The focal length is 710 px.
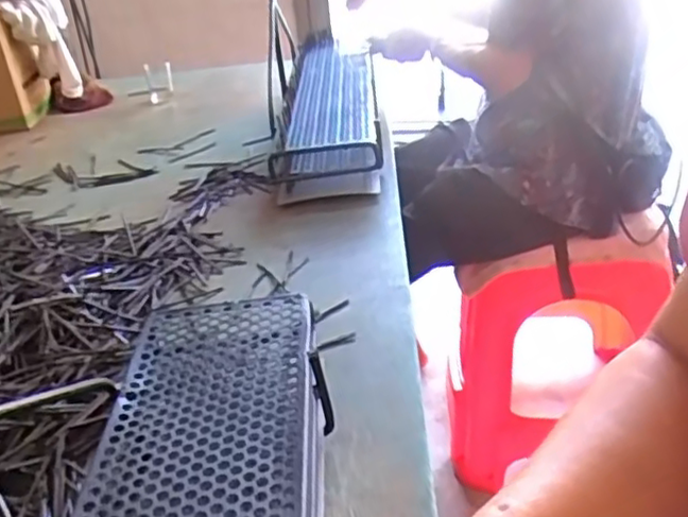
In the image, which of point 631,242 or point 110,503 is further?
point 631,242

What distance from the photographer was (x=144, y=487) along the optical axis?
454 mm

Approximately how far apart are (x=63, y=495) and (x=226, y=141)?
0.817 metres

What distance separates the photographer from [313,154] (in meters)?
0.984

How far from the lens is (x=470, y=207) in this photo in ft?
3.572

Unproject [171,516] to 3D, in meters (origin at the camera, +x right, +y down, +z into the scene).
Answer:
(-0.104, 0.155, 0.434)

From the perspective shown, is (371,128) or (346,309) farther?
(371,128)

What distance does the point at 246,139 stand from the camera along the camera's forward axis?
1264 millimetres

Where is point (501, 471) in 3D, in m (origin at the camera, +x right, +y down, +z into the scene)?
(0.282, 0.382, 1.294)

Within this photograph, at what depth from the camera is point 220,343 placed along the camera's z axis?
0.584 meters

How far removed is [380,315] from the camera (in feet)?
2.469

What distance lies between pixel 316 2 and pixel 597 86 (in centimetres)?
192.4

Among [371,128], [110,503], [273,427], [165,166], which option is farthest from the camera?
[165,166]

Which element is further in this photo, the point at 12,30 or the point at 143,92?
the point at 143,92

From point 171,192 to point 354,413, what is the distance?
599 millimetres

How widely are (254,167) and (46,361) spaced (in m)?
0.555

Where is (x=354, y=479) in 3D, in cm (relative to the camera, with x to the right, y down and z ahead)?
(0.8, 17.0, 55.5)

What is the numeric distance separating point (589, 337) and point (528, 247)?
0.602m

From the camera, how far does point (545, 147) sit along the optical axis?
103.2cm

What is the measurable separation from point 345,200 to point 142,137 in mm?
558

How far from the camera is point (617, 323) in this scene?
1.616 meters

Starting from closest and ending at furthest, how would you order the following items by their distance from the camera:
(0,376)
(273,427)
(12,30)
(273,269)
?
(273,427), (0,376), (273,269), (12,30)

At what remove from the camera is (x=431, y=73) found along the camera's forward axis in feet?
8.979
